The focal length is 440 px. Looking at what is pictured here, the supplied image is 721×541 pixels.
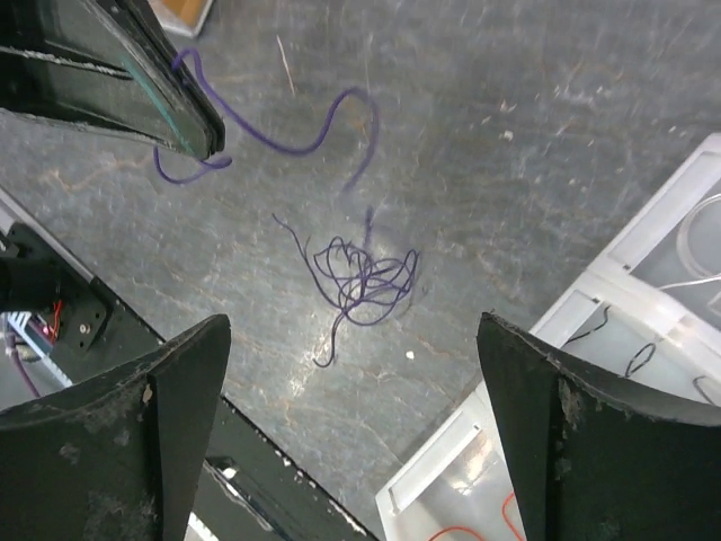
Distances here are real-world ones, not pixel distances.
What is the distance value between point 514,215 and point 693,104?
0.149 metres

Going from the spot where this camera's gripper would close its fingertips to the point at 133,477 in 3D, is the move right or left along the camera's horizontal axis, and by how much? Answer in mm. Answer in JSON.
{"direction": "left", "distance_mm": 42}

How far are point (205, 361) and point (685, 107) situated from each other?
0.379 meters

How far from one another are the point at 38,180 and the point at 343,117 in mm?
416

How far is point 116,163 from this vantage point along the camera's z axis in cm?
51.1

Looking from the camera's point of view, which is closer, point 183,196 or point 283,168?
point 283,168

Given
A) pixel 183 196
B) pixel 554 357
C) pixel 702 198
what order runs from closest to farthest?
pixel 554 357 → pixel 702 198 → pixel 183 196

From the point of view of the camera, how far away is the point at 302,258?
0.423m

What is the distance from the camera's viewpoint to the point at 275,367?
0.426 m

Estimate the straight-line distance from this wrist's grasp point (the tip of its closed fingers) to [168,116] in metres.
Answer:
0.101

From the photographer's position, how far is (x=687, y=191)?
0.939 ft

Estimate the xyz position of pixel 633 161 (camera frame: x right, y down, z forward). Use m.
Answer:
(0.211, -0.084, 0.334)

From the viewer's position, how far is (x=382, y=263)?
396mm

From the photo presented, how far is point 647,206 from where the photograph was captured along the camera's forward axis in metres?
0.300

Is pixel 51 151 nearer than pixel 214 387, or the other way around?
pixel 214 387

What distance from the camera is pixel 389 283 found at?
39.3 cm

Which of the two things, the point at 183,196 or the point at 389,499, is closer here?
the point at 389,499

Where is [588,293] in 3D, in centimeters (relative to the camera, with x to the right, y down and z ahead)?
(15.7, 1.5, 29.9)

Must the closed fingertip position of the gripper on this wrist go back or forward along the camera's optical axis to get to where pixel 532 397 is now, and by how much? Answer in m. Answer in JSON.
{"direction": "back", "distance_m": 0.044}

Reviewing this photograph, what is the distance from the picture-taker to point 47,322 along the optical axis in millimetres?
519

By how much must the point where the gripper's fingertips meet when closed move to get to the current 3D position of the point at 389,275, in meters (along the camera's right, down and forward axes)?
(0.030, -0.014, 0.244)

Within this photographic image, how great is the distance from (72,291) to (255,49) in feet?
1.126

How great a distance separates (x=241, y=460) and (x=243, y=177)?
0.282m

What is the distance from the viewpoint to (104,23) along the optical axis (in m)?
0.144

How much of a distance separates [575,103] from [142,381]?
14.70 inches

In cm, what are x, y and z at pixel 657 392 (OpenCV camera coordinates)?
(5.7, 2.3, 8.3)

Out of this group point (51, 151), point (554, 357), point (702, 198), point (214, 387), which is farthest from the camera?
point (51, 151)
